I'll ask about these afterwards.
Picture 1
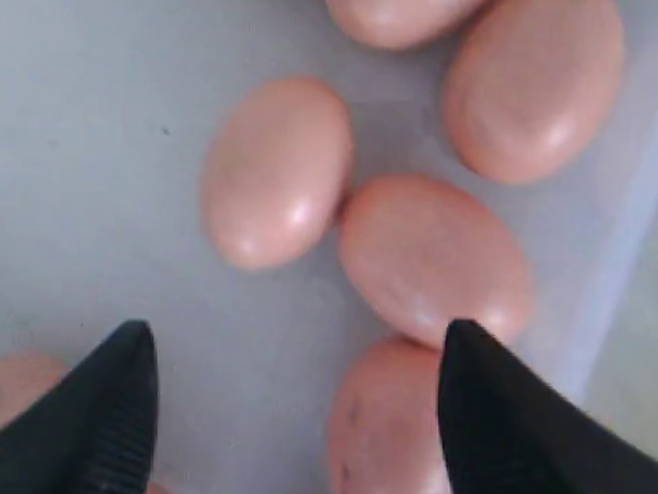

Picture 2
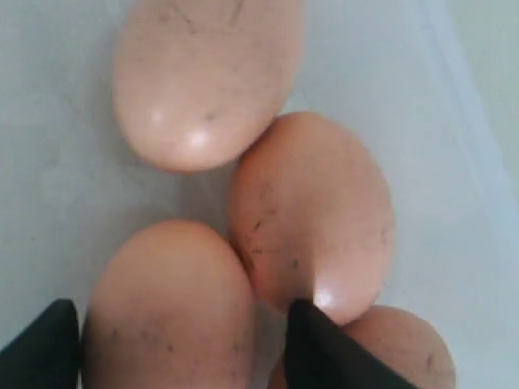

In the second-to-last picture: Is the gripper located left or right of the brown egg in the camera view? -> Left
